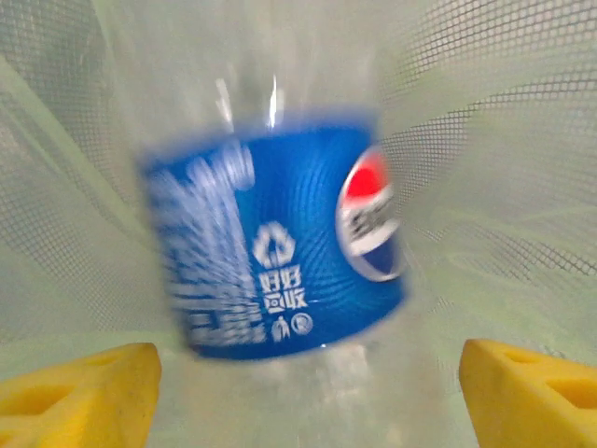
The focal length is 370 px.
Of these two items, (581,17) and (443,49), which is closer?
(581,17)

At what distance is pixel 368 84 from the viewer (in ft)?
0.686

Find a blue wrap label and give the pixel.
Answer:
[281, 262]

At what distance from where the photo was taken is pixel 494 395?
7.7cm

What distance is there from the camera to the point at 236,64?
0.227 meters

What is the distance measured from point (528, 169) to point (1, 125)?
0.732 ft

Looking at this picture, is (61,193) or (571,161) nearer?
(571,161)

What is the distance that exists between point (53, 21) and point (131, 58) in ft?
0.133

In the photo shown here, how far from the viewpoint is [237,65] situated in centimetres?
22.8

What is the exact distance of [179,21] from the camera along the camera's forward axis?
0.626 feet

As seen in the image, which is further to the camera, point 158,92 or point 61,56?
point 158,92

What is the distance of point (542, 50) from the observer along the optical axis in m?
0.135

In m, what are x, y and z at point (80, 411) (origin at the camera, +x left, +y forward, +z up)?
(0.039, 0.063, -0.033)

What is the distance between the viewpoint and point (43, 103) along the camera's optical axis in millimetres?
162

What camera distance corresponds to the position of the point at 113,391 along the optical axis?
73 mm

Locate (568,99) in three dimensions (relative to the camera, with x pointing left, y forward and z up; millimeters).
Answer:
(-97, 132, 46)

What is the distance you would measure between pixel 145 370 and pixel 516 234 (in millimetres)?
161
